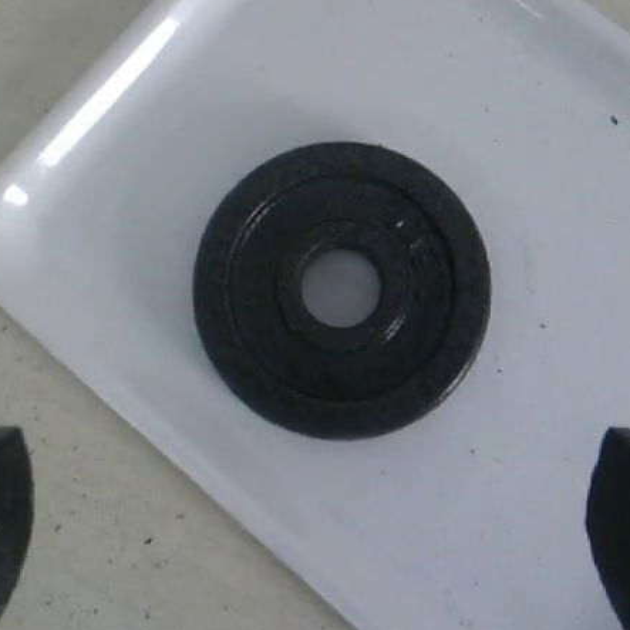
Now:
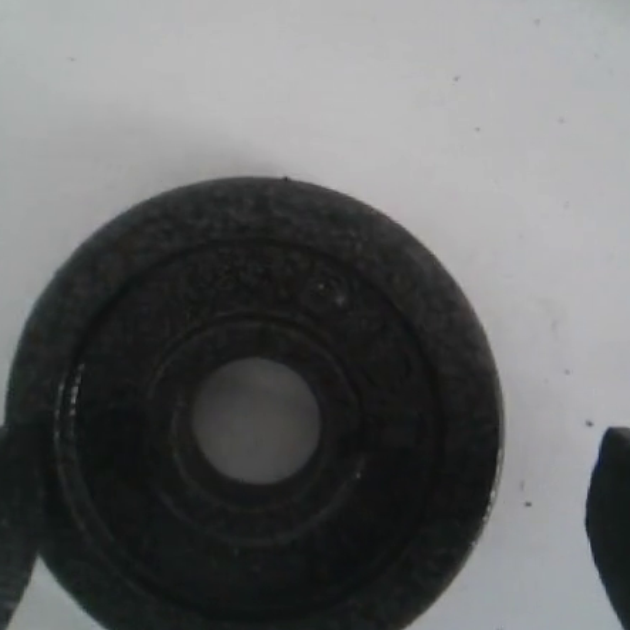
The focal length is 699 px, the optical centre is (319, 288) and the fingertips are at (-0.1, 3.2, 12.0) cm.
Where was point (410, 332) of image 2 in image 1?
[443, 238]
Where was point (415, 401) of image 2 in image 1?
[440, 282]
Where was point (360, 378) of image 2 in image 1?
[409, 265]
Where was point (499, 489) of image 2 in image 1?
[483, 342]
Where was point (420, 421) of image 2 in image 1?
[441, 295]
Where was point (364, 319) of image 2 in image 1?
[417, 231]
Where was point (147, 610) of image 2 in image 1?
[265, 383]
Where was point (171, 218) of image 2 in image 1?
[312, 154]
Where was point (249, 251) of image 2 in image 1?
[355, 182]
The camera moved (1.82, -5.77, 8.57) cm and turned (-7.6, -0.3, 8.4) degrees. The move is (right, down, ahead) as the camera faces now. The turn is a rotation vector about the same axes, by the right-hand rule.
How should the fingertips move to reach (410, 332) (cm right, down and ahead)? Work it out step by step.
Same point in image 1: (443, 238)
Lens distortion: small
With the camera's turn undone = (443, 238) rotated by (7.6, 0.3, -8.4) degrees = (434, 125)
Shift in y = 125 - 332 = -207 px
Pixels from centre = 125 - 288 = -163 px
Depth = (focal length · move down - pixels from centre · move ahead) / shift = (699 · (-5.77) - (-163) · 8.57) / (-207) = (-4033.23 - (-1396.91)) / (-207) = -2636.32 / (-207) = 12.7 cm
Right of the camera = (x - centre x) · depth / focal length = (410 - 319) · 12.7 / 699 = 1.7 cm
Down from the camera = (y - centre y) · depth / focal length = (332 - 288) · 12.7 / 699 = 0.8 cm
From the fingertips = (right, down, depth) - fingertips = (1.7, 0.8, 12.7) - (-0.1, 3.2, 12.0) = (1.8, -2.4, 0.7) cm
Between the fingers? no
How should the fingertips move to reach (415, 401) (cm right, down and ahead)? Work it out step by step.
Same point in image 1: (440, 282)
Lens distortion: small
With the camera's turn undone = (440, 282) rotated by (7.6, 0.3, -8.4) degrees = (436, 171)
Shift in y = 171 - 401 = -230 px
Pixels from centre = 171 - 288 = -117 px
Depth = (focal length · move down - pixels from centre · move ahead) / shift = (699 · (-5.77) - (-117) · 8.57) / (-230) = (-4033.23 - (-1002.69)) / (-230) = -3030.54 / (-230) = 13.2 cm
Right of the camera = (x - centre x) · depth / focal length = (415 - 319) · 13.2 / 699 = 1.8 cm
Down from the camera = (y - centre y) · depth / focal length = (401 - 288) · 13.2 / 699 = 2.1 cm
From the fingertips = (right, down, depth) - fingertips = (1.8, 2.1, 13.2) - (-0.1, 3.2, 12.0) = (1.9, -1.1, 1.2) cm
Between the fingers? maybe
